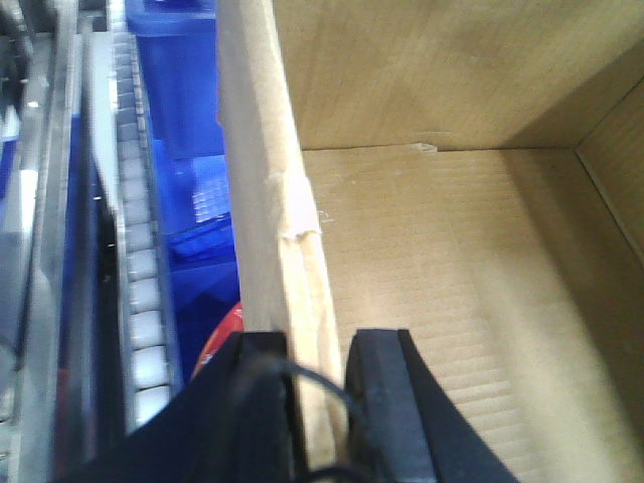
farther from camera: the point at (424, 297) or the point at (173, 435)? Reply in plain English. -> Checking the point at (424, 297) against the point at (173, 435), the farther from the camera turns out to be the point at (424, 297).
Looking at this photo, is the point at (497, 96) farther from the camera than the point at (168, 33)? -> no
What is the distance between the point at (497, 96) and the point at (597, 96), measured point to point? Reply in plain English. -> A straight line from the point at (497, 96) to the point at (597, 96) would be 9 cm long.
